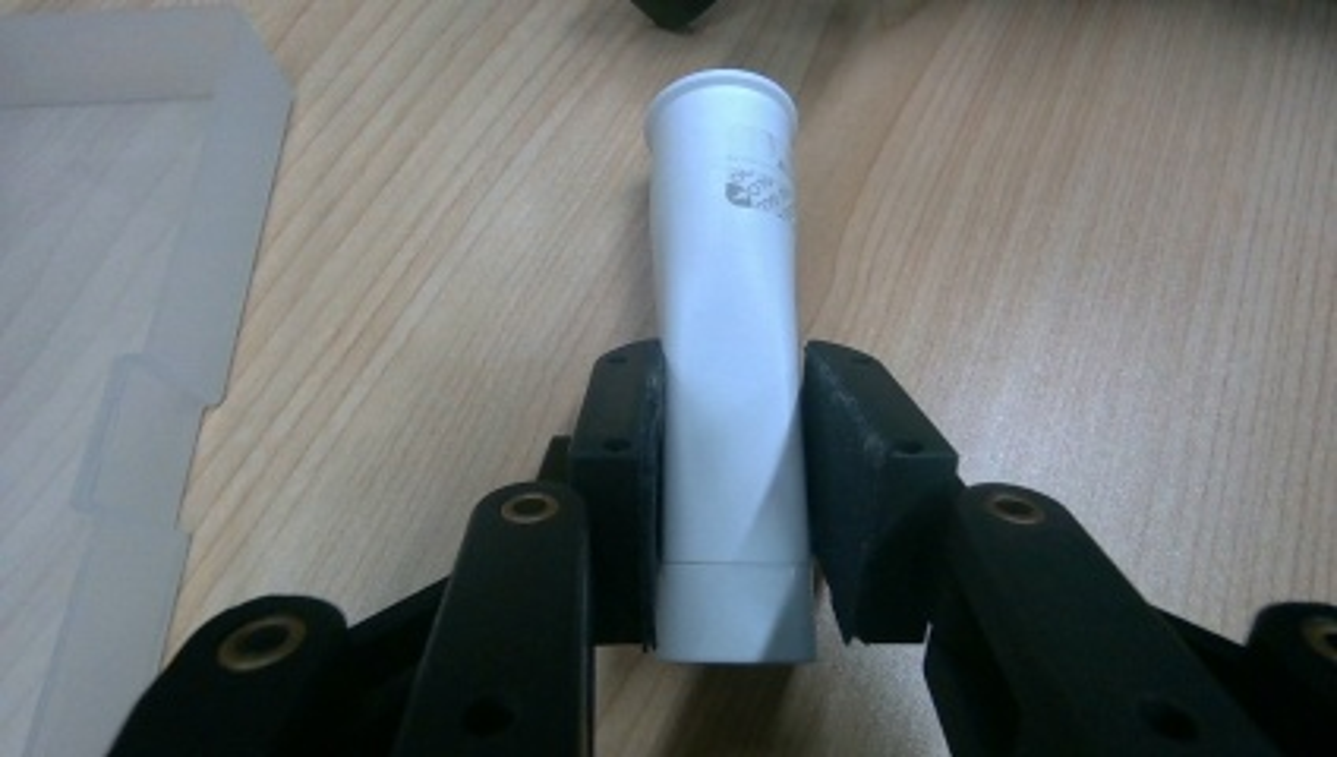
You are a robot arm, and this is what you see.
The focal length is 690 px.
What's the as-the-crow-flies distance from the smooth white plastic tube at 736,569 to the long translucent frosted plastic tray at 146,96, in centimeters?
15.9 cm.
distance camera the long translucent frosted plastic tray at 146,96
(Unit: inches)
5.7 in.
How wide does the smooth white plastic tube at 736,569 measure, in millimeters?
17 mm.
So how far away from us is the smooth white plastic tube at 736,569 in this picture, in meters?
0.079 m.
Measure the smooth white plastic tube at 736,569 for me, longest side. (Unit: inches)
3.0 in.
